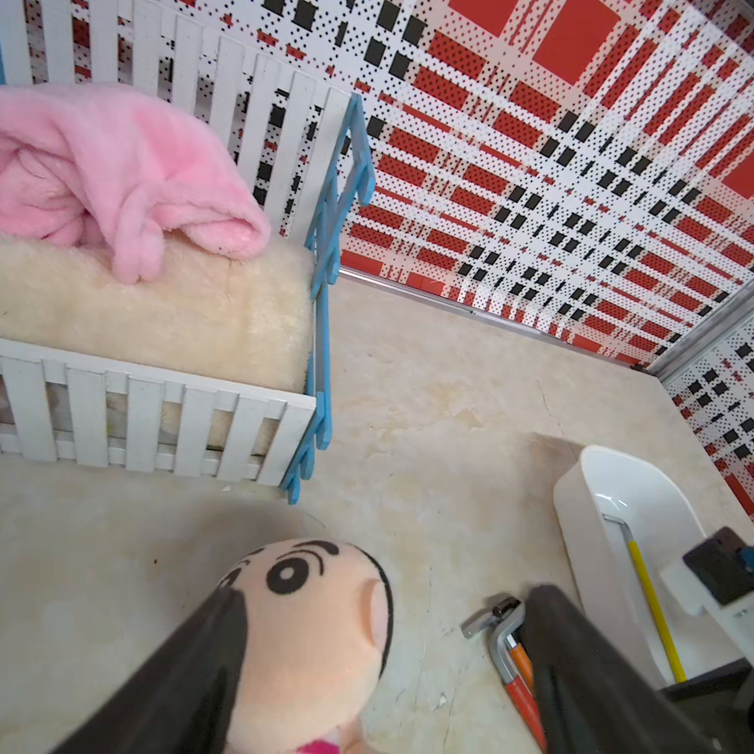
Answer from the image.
From the current fingertip position, the fluffy pink blanket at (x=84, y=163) is reached by moving 171 mm left, 79 mm up and 205 mm forward.
The separation between the fingertips and the plush doll measures 133 mm.
